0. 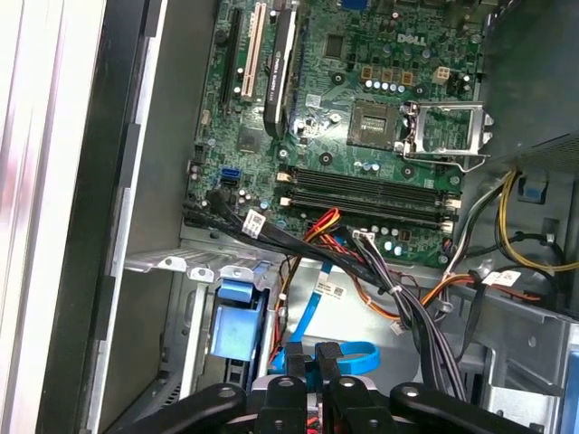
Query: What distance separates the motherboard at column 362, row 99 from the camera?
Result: It's 325 millimetres away.
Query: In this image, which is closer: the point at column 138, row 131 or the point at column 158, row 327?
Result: It looks like the point at column 138, row 131 is nearer.
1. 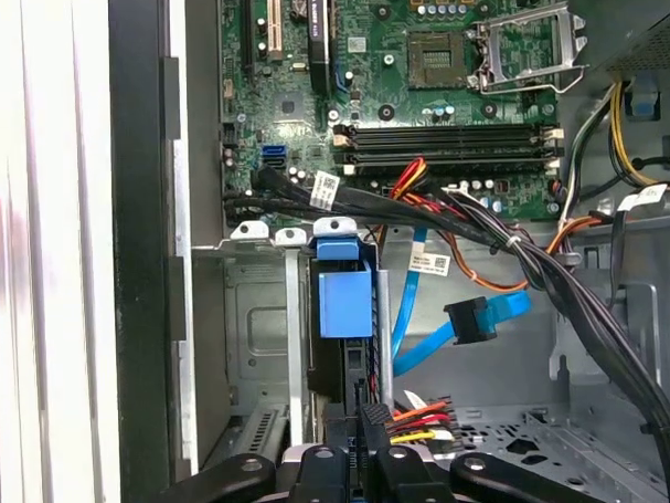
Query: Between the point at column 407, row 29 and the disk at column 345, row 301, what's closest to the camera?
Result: It's the disk at column 345, row 301.
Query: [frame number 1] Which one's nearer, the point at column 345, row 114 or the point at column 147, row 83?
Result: Closer: the point at column 147, row 83
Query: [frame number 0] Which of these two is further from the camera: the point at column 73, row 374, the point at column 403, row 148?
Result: Looks like the point at column 403, row 148.
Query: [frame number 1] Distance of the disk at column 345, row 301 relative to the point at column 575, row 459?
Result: Around 192 millimetres.
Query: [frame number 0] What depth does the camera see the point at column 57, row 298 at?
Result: About 170 millimetres from the camera.
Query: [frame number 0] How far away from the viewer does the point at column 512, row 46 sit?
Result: About 288 millimetres from the camera.
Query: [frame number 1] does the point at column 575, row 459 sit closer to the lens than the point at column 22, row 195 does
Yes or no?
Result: Yes
